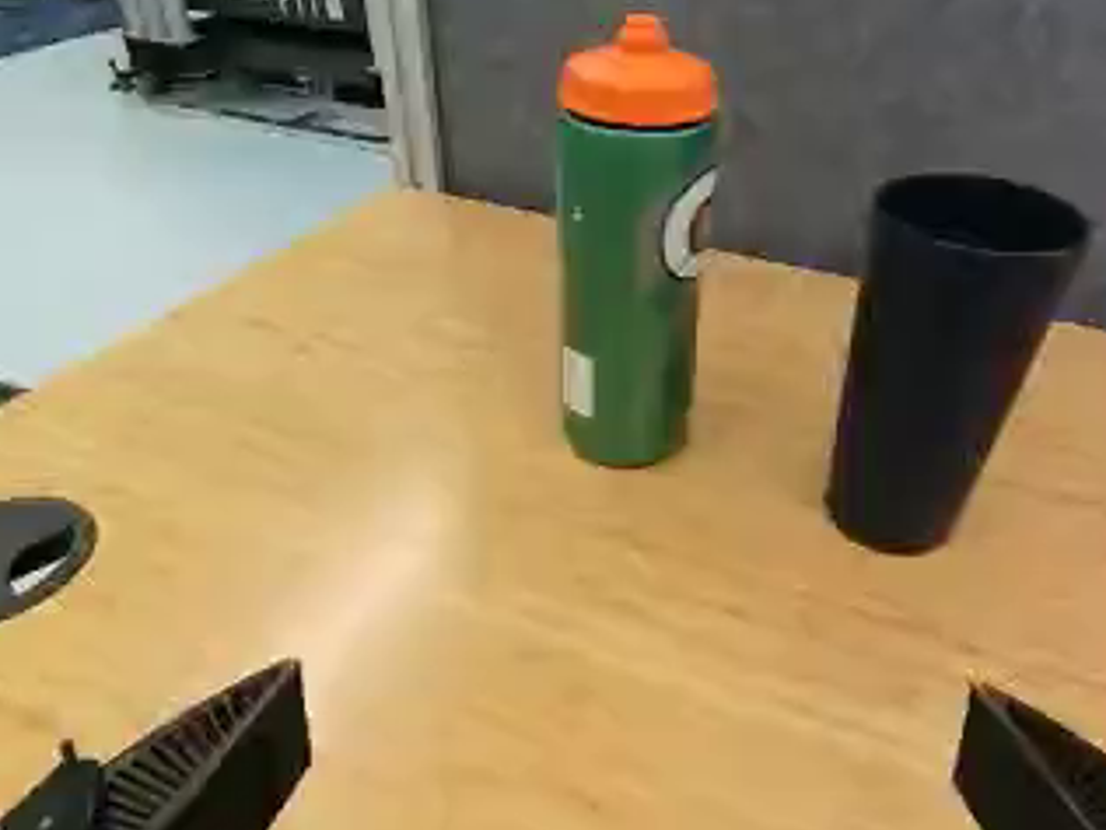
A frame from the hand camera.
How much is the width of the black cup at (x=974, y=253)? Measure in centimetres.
7.7
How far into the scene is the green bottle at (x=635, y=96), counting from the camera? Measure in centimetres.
35.2
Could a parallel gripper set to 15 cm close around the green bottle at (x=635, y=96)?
Yes.
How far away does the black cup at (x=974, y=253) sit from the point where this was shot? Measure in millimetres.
321
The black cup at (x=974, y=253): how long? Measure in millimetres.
179
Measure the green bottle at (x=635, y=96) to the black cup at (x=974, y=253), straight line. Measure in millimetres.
155
